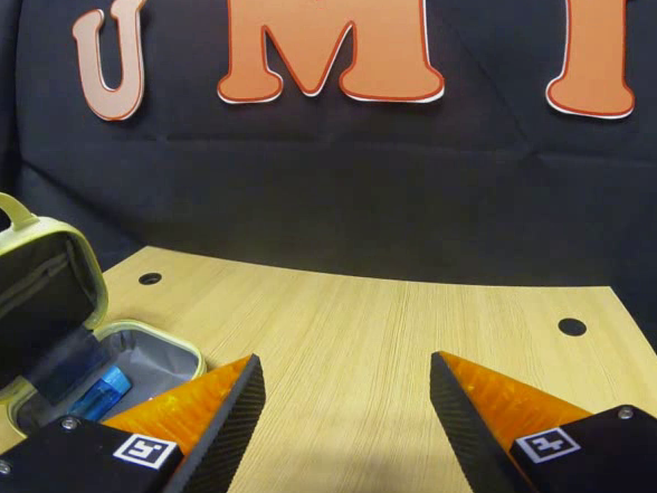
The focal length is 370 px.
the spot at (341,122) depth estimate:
49.4 centimetres
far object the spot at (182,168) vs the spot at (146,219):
the spot at (146,219)
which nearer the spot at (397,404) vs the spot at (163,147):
the spot at (397,404)
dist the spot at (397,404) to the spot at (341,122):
45.1 centimetres
